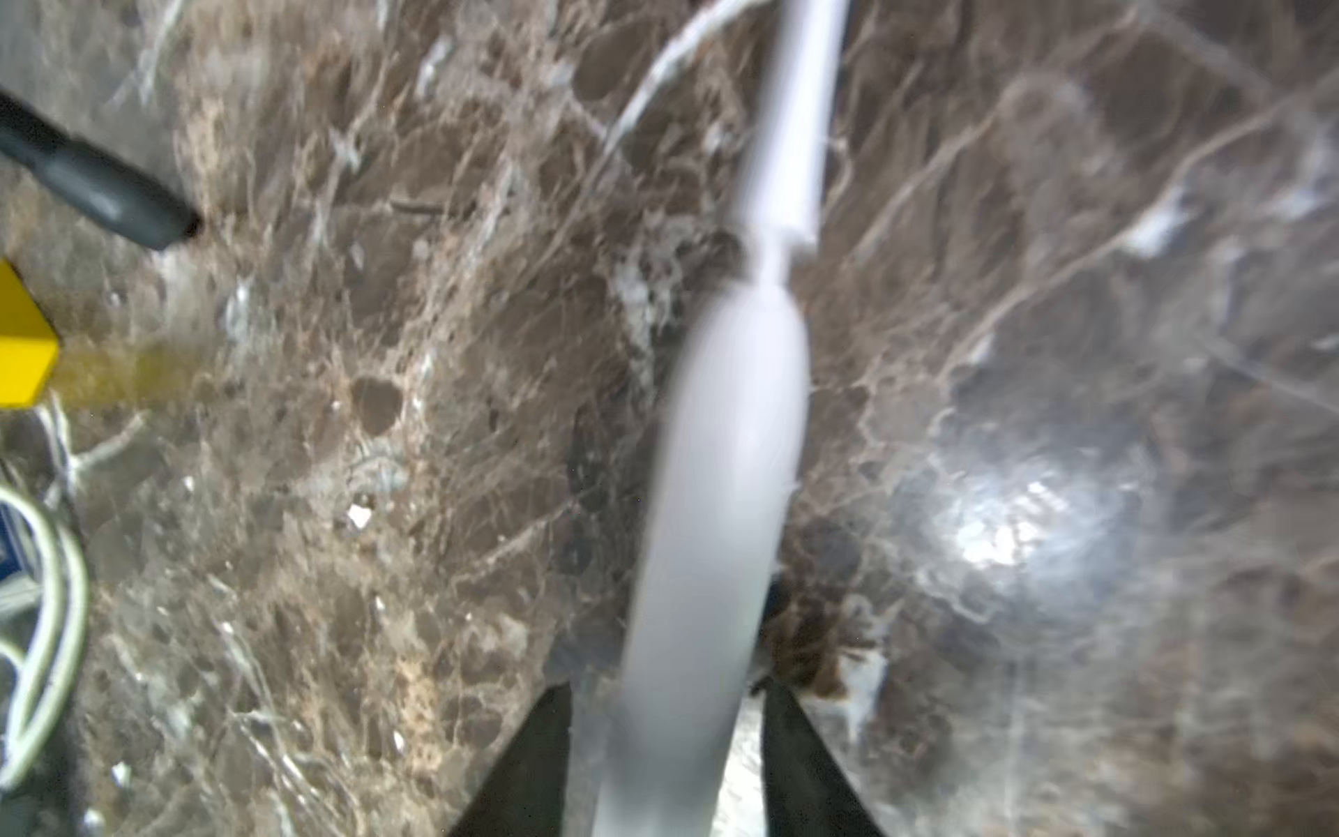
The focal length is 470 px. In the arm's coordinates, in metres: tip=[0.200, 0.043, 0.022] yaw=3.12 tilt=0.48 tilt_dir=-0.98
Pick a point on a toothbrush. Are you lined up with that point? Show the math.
Toothbrush: pixel (727, 466)
Where the gripper would land: (666, 698)
Offset right in the image ~ 0.013 m
Offset up in the image ~ 0.046 m
Image right, in the arm's axes = (cos(yaw), sin(yaw)) = (cos(3.12), sin(3.12)) = (-1.000, 0.022)
Image up, in the arm's axes = (-sin(yaw), cos(yaw)) = (-0.022, -1.000)
Move = offset right * image right + offset up * image up = 0.013 * (-1.000, 0.022) + 0.046 * (-0.022, -1.000) = (-0.014, -0.046) m
Target = tip + move = (0.200, 0.043) + (-0.014, -0.046) = (0.186, -0.003) m
Length of the move = sqrt((-0.014)**2 + (-0.046)**2) = 0.048 m
Lined up (within 0.02 m)? 0.048 >= 0.02, so no
